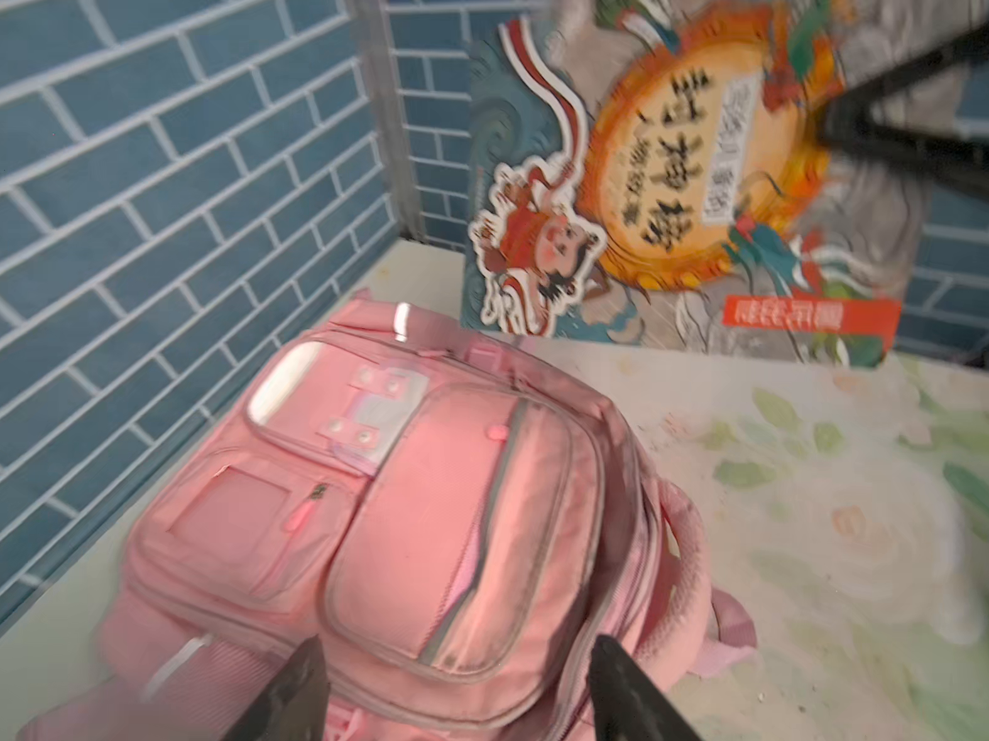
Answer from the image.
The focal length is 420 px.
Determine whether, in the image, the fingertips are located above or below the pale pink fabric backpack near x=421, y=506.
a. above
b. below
b
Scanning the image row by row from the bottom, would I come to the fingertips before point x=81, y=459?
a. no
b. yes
b
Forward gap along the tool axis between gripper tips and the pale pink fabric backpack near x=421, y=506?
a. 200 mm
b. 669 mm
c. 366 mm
a
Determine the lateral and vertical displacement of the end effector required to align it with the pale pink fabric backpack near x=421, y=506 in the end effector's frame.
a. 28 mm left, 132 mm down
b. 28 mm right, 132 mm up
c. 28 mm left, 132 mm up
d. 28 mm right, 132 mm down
a
